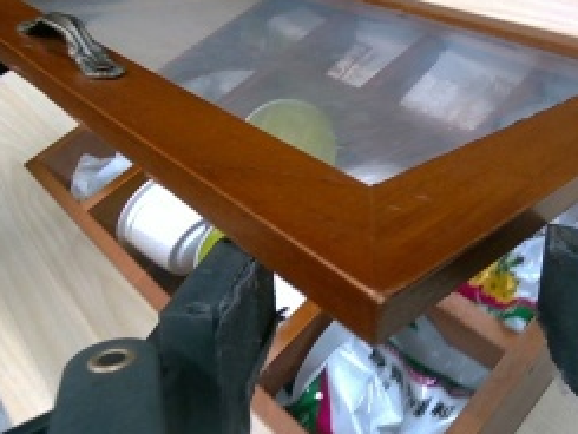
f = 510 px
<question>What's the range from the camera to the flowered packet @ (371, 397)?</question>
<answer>15.6 centimetres</answer>
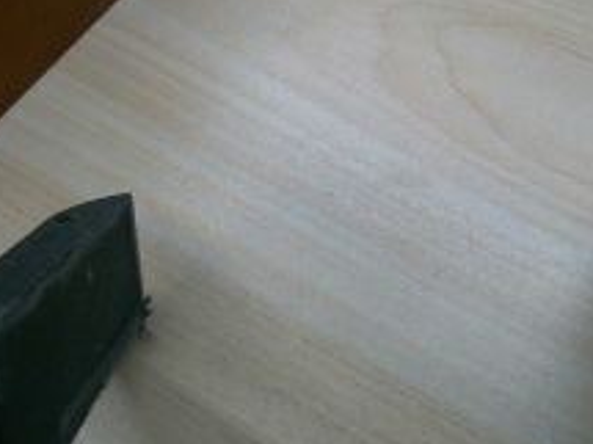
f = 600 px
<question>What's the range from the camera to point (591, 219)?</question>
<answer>10.5 centimetres</answer>
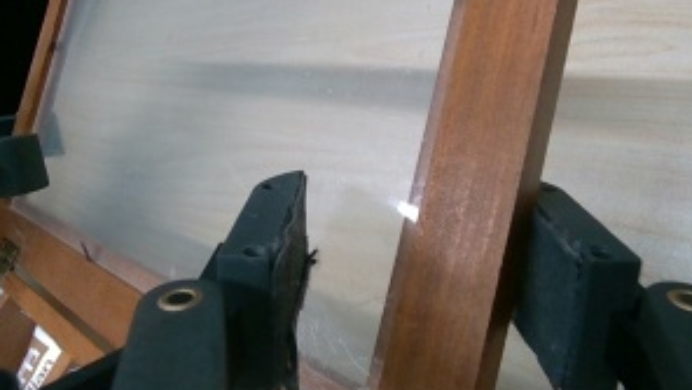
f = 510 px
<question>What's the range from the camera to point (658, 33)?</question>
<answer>16.2 centimetres</answer>
